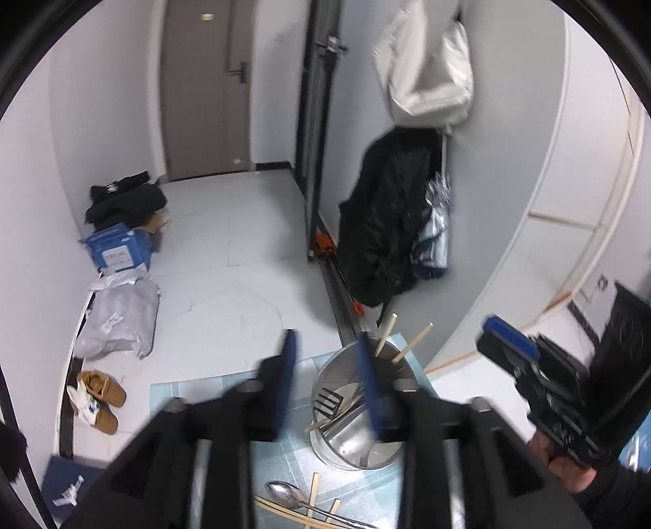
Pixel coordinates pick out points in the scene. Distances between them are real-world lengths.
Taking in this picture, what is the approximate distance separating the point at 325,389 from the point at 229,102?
239.5 cm

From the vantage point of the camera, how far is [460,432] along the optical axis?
0.216 ft

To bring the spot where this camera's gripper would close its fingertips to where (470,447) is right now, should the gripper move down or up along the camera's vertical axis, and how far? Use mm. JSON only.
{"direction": "down", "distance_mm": 19}

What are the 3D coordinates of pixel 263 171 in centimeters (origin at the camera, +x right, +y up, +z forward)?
(-57.4, 100.4, 219.0)

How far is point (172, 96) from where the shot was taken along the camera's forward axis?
147.1 cm

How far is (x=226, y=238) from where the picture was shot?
1.352 m

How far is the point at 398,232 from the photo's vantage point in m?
0.520

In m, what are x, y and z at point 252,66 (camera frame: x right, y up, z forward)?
(-0.622, 1.824, 1.533)

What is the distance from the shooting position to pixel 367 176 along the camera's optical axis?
57.4cm

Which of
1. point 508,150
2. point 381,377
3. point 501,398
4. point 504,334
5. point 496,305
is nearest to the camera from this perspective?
point 381,377

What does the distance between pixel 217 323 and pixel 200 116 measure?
6.373 feet

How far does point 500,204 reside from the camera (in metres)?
0.355

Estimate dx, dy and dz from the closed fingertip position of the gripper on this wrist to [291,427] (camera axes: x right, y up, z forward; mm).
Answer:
(-44, -172, 171)

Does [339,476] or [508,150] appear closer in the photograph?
[339,476]

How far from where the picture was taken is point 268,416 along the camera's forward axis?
2.87 inches

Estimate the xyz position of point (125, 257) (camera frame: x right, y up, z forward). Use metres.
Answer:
(-0.974, 0.100, 0.950)

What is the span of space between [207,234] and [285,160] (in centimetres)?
131.4

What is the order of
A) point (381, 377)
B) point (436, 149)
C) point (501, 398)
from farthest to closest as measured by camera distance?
1. point (501, 398)
2. point (436, 149)
3. point (381, 377)

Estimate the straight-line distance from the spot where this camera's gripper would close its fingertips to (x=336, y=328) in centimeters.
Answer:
84.6

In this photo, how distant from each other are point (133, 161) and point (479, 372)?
96.81 inches

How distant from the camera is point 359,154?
0.851 meters

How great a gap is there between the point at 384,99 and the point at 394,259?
0.341m

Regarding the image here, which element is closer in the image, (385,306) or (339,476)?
(339,476)

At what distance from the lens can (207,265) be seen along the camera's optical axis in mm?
1163

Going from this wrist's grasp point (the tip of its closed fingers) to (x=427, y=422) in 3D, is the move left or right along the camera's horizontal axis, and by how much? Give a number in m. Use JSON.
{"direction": "right", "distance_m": 0.032}

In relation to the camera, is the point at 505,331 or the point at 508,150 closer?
the point at 505,331

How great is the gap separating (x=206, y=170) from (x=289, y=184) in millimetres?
902
